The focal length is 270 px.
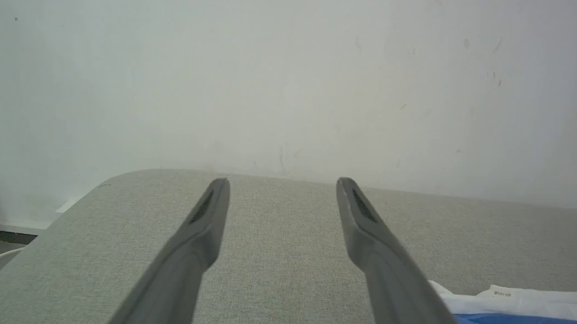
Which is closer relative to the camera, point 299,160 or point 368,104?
point 368,104

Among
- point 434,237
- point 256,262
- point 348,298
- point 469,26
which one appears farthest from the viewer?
point 469,26

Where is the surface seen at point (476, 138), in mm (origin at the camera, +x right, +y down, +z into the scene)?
(404, -50, 575)

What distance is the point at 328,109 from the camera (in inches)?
21.78

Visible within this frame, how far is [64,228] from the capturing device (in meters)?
0.334

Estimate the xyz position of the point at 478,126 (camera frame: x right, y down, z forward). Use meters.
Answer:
(0.401, -0.075, 0.562)

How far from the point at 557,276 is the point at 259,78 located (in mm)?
522

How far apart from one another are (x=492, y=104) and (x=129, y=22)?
723mm

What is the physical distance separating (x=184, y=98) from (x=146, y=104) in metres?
0.084

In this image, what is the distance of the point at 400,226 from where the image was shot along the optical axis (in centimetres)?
36.6

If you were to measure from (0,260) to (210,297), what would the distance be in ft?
2.664

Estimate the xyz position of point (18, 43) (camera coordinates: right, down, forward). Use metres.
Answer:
(-0.525, -0.229, 0.503)

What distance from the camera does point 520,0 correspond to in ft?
1.469

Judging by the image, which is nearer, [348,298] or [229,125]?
[348,298]

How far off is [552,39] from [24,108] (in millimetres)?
1075

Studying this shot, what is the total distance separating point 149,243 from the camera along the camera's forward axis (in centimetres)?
30.7

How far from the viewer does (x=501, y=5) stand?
453mm

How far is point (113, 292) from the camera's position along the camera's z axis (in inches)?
9.96

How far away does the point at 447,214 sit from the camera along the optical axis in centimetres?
41.5

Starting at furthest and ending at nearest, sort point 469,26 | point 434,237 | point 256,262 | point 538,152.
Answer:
1. point 538,152
2. point 469,26
3. point 434,237
4. point 256,262

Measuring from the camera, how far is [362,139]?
583mm

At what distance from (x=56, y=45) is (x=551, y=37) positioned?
3.089 ft

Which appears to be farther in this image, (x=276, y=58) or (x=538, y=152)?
(x=538, y=152)
